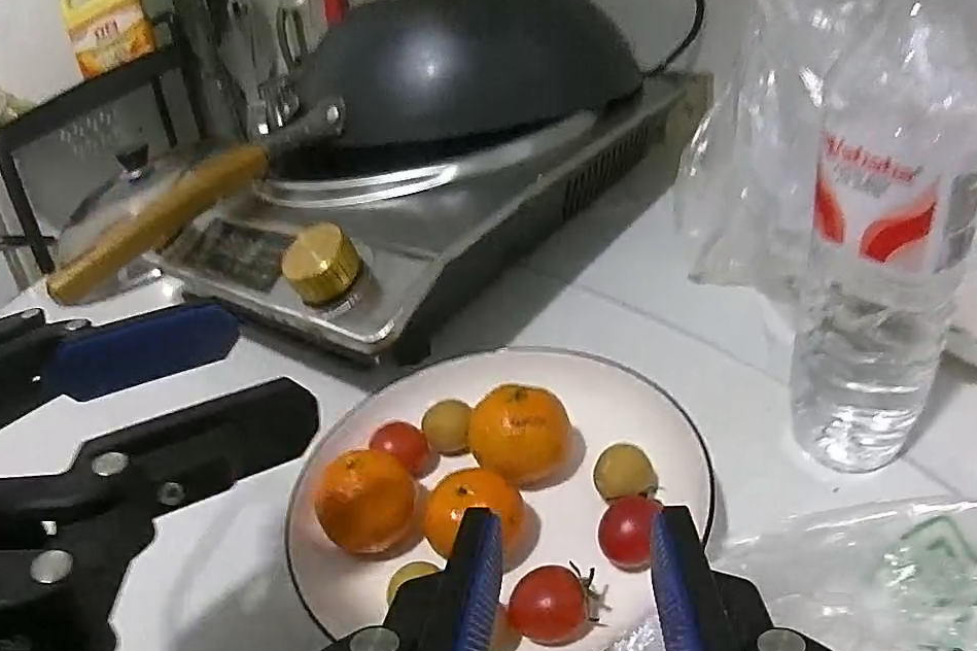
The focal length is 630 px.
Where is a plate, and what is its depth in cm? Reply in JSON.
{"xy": [609, 402], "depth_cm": 29.5}
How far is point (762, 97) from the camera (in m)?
0.315
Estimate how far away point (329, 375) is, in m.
0.373
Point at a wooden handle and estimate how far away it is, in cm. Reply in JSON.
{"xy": [214, 178], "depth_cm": 37.9}
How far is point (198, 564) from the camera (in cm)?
26.1
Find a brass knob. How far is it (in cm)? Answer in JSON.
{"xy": [323, 262], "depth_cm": 29.3}
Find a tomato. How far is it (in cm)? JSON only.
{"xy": [626, 527], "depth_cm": 23.3}
